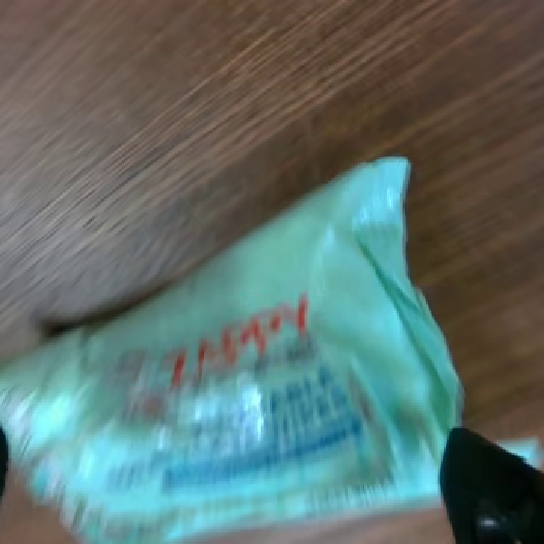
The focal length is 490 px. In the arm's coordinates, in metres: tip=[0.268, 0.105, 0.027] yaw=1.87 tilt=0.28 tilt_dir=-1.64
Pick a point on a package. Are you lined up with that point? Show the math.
Package: at (247, 408)
Spot straight below the gripper: (248, 387)
Offset right in the picture ≈ -0.001 m
Offset up in the picture ≈ -0.005 m
Picture right, in the arm's axes = (cos(yaw), sin(yaw)) = (cos(1.87), sin(1.87)) = (-0.295, 0.956)
Picture up, in the arm's axes = (-sin(yaw), cos(yaw)) = (-0.956, -0.295)
Move = offset right × picture right + offset up × picture up = -0.001 × (-0.295, 0.956) + (-0.005) × (-0.956, -0.295) = (0.005, 0.001) m
New position = tip + move = (0.268, 0.105) + (0.005, 0.001) = (0.273, 0.106) m
Distance to move = √(0.005² + 0.001²) = 0.005 m
Lined up (within 0.02 m)? 0.005 < 0.02, so yes
